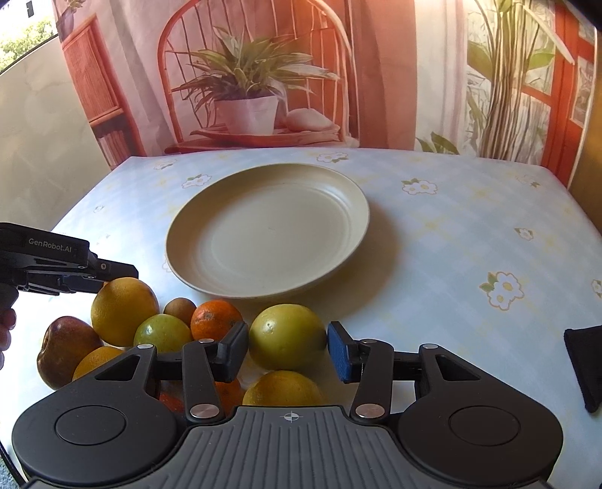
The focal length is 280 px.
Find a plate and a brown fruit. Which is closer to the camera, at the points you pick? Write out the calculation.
Plate: pixel (266, 231), depth ≈ 27.9 cm
Brown fruit: pixel (70, 338), depth ≈ 15.7 cm
Comparison: 15.7 < 27.9
Answer: brown fruit
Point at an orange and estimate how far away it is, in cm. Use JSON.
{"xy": [214, 318], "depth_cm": 17.8}
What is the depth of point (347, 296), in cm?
21.8
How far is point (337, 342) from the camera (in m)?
0.115
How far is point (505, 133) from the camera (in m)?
0.374
